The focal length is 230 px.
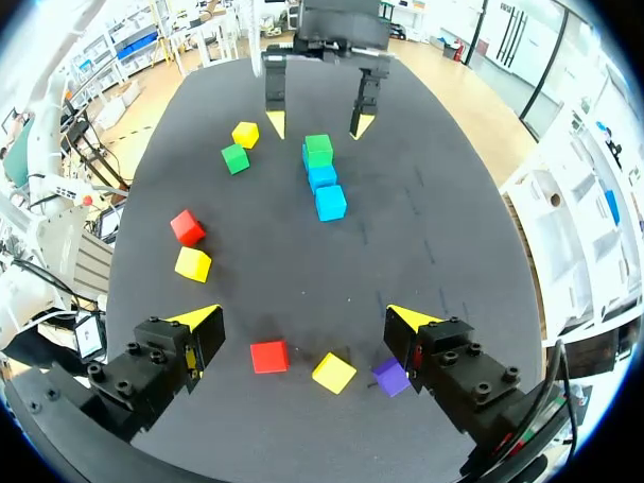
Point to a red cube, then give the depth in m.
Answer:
(268, 355), 0.185 m

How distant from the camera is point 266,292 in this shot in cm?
23.9

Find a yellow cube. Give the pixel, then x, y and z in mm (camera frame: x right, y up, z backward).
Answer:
[334,373], at (13, -121, -181)

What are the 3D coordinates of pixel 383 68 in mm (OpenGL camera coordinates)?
(68, 183, -180)

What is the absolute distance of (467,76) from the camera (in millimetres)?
2182

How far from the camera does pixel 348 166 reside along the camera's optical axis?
31.5 centimetres

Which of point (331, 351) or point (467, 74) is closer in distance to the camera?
point (331, 351)

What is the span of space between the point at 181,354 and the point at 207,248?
21.8 cm

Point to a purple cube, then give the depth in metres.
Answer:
[390, 378], 0.179 metres

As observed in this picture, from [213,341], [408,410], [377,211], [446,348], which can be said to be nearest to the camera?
[446,348]

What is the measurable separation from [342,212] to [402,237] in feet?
0.274

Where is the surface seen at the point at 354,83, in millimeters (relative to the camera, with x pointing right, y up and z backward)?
(81, 365, -423)

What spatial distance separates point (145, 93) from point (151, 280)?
3238 mm

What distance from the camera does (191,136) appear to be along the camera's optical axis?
339 millimetres

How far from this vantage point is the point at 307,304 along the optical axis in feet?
0.776

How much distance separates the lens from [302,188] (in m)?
0.295

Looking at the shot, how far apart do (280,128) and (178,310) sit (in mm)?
247

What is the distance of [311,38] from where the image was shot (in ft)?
0.389

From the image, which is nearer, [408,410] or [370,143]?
[408,410]

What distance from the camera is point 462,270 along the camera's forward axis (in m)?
0.255
